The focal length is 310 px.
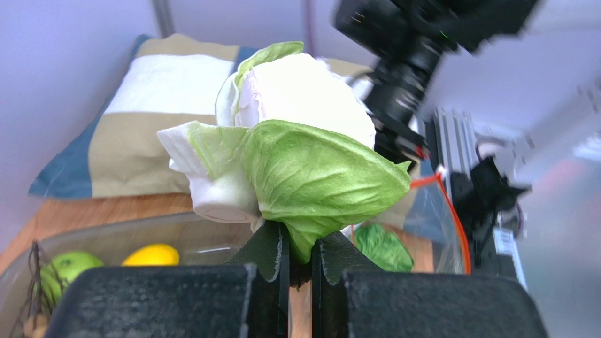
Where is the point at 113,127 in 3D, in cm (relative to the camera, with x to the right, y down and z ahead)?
(-30.6, -7.0, 48.4)

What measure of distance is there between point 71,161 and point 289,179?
0.529 meters

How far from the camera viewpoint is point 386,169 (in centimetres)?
8.8

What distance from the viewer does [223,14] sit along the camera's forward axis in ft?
2.368

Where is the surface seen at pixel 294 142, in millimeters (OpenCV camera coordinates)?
(-3, -9, 89)

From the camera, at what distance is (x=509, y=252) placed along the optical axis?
22.64 inches

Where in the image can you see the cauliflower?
[303, 91]

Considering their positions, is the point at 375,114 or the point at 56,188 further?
the point at 56,188

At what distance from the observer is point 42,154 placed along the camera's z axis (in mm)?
518

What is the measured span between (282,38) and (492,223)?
2.040ft

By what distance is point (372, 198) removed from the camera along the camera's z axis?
8.8 cm

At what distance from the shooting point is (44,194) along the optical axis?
0.458 m

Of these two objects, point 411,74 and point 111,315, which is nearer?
point 111,315

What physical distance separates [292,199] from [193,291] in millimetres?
60

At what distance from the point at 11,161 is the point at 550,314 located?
3.007 feet

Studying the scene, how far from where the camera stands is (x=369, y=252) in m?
0.438

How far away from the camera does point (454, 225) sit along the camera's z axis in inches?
22.19
